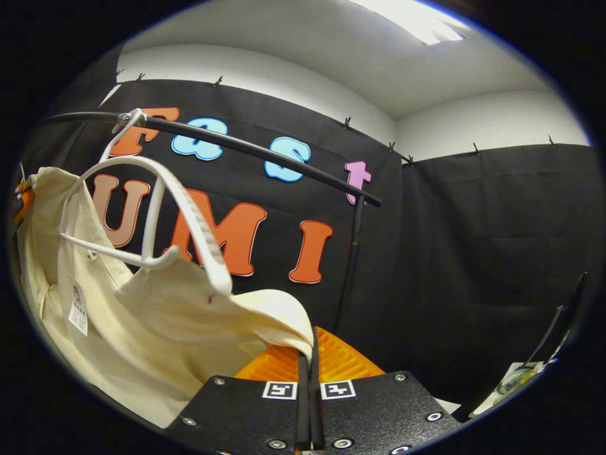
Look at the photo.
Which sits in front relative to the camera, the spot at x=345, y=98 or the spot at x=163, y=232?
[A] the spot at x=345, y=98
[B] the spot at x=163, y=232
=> [B] the spot at x=163, y=232
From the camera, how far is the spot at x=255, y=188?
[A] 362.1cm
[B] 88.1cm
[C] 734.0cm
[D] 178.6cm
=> [B] 88.1cm
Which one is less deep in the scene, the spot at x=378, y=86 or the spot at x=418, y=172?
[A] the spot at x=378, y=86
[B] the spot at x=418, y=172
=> [B] the spot at x=418, y=172
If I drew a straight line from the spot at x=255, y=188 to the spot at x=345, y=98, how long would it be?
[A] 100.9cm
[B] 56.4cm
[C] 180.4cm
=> [C] 180.4cm
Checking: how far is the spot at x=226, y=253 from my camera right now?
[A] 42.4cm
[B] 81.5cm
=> [B] 81.5cm
